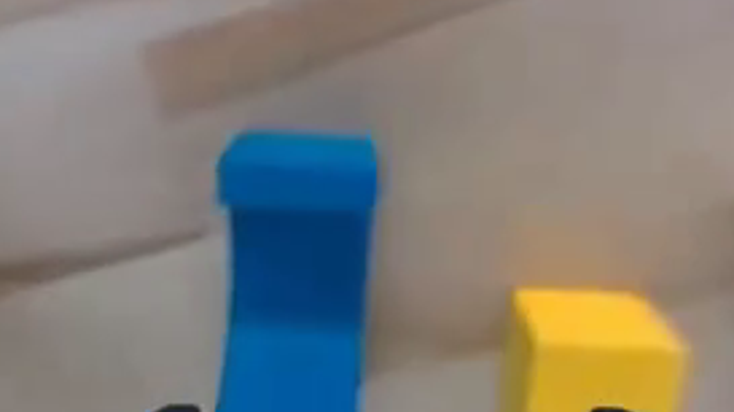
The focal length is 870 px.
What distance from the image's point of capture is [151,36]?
7.25 inches

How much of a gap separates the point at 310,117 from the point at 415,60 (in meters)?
0.025

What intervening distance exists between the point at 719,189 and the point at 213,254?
0.112m

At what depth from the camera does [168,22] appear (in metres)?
0.184

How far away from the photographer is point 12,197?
193 mm

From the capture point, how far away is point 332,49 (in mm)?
185

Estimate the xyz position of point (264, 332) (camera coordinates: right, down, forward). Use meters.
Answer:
(-0.021, 0.026, 0.179)

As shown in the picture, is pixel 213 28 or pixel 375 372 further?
pixel 375 372

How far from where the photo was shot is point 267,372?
0.178m

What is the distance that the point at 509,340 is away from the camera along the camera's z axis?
0.200 m

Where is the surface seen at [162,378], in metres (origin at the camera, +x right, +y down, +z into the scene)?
(-0.049, 0.041, 0.204)

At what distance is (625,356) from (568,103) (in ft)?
0.180

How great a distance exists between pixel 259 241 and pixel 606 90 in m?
0.079

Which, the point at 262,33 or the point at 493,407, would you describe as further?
the point at 493,407

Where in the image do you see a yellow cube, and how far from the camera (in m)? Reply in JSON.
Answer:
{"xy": [592, 370], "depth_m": 0.169}

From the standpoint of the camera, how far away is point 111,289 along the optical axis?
0.198 meters

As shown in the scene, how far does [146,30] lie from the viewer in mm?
184

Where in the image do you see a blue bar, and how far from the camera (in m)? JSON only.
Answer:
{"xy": [289, 292], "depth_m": 0.178}
